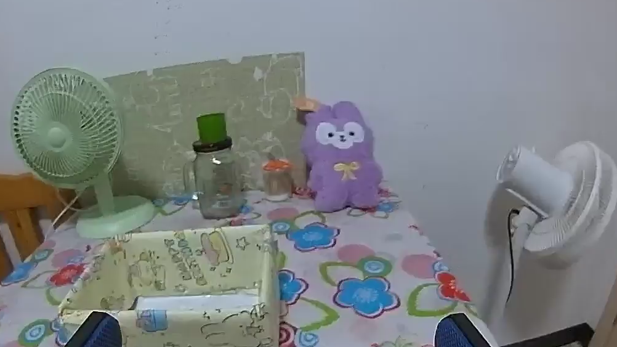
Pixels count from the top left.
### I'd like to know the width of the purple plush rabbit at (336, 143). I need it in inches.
4.8 inches

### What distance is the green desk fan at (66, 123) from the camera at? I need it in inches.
21.1 inches

